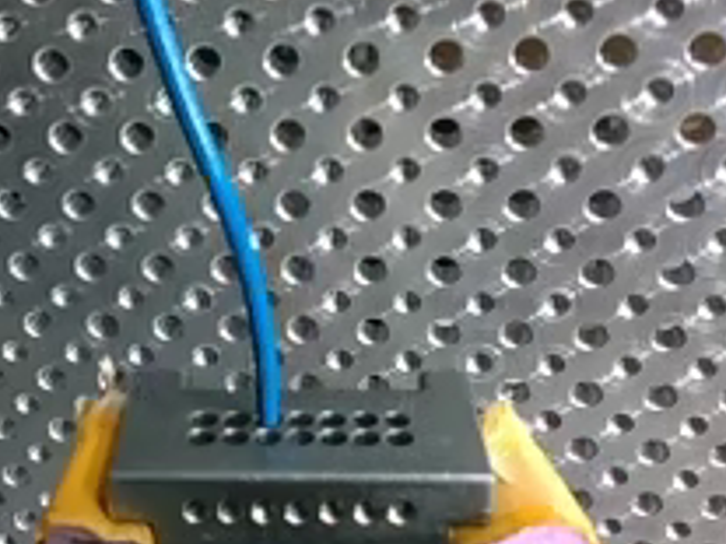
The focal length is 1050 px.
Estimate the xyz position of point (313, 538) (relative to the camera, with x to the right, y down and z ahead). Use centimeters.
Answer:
(-0.5, 2.9, 11.5)

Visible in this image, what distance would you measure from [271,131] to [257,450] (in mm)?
167

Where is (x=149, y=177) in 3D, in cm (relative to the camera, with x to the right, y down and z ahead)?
(-5.8, -2.6, 28.2)

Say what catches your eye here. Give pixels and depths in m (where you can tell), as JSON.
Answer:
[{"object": "blue cable", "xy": [212, 173]}, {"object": "dark grey connector", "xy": [303, 450], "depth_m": 0.116}]

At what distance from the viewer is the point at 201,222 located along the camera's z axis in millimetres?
287

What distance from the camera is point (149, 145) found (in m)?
0.281

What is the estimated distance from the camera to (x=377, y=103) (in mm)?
267

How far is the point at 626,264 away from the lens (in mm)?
285

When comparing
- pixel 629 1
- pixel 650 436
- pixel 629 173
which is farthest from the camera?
pixel 650 436

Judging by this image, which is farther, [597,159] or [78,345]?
[78,345]

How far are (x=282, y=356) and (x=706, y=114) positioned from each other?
13.2 centimetres

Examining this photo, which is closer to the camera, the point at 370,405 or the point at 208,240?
the point at 370,405

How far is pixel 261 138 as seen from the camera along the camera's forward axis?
0.274m

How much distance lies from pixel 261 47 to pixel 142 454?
0.543 feet

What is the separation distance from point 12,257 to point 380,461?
0.212m

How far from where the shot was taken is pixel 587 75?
0.260 m

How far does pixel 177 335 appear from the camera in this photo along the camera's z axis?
0.309 metres

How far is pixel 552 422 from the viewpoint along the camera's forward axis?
1.038ft
